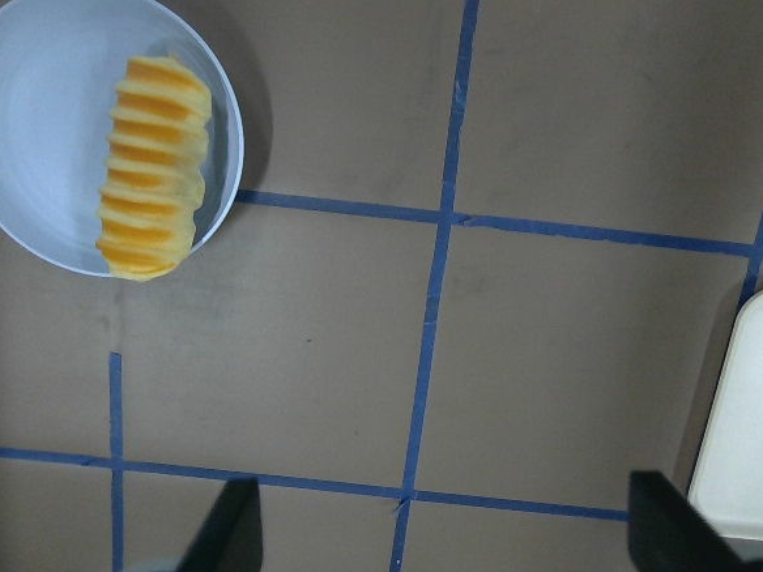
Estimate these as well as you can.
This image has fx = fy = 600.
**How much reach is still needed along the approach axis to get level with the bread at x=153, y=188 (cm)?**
24.7 centimetres.

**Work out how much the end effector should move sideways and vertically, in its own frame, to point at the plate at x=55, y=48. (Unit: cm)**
25.0 centimetres to the left / 18.8 centimetres up.

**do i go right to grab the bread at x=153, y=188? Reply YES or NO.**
NO.

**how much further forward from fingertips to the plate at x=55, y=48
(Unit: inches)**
10.9 inches.

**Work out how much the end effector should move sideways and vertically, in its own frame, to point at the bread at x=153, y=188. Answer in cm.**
17.2 centimetres to the left / 9.0 centimetres up.

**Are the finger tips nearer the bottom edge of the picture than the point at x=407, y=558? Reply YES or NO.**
NO.

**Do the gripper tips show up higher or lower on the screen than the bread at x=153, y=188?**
Lower.

